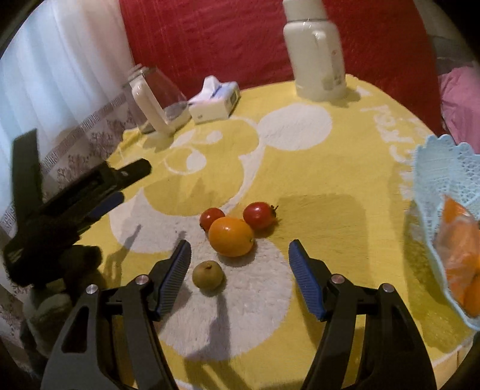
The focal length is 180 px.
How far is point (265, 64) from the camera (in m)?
0.700
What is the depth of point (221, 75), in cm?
77.5
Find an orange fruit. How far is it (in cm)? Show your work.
Position in the image: (230, 236)
Edge pixels: (208, 231), (253, 242)
Size in the image = sqrt((253 - 208)^2 + (242 - 231)^2) = 46 px
Physical size ≈ 4.2 cm
Distance from the camera = focal length * physical size / size in the image = 180 * 4.2 / 46 = 16.4 cm
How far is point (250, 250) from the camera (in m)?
0.176
